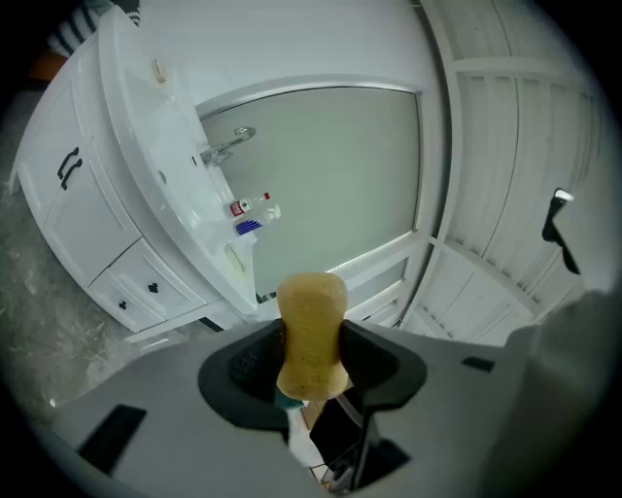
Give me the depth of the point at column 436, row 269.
About 2.11 metres.
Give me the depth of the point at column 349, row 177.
About 1.09 metres.
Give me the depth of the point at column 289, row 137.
About 0.78 metres.
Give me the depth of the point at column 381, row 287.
About 2.41 metres.
